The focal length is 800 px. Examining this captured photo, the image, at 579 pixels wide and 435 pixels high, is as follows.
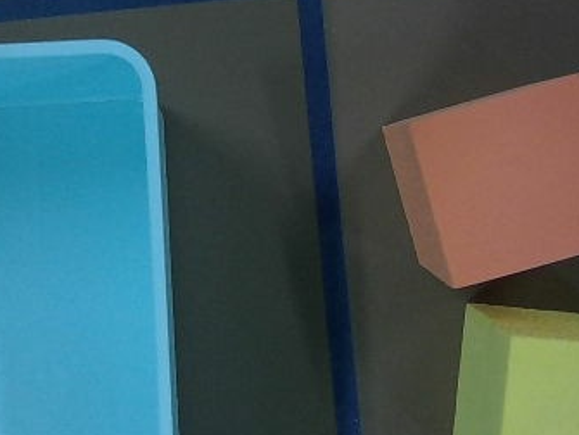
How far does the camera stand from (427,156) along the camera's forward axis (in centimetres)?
28.1

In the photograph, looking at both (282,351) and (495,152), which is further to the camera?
(282,351)

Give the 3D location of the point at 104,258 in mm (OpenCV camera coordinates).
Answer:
(-78, 17, 335)

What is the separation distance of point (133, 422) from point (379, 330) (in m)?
0.111

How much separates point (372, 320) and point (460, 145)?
0.315 ft

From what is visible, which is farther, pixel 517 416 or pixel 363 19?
pixel 363 19

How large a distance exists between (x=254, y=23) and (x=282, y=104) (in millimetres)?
36

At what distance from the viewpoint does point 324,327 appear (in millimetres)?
344

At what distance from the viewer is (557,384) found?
0.946ft

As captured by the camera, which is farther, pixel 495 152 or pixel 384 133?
pixel 384 133

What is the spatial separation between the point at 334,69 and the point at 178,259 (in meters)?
0.103

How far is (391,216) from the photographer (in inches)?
13.39

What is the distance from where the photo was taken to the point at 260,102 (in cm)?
33.3

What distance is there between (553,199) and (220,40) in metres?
0.144

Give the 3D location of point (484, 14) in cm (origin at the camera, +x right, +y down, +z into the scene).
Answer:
(8.0, -8.4, 33.3)

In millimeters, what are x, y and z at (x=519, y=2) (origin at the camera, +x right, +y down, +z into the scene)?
(94, -89, 334)

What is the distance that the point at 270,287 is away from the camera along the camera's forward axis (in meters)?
0.341

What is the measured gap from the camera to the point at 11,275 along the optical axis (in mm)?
333

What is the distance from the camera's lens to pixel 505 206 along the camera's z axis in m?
0.283

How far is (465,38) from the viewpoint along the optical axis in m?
0.334

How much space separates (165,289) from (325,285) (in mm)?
109
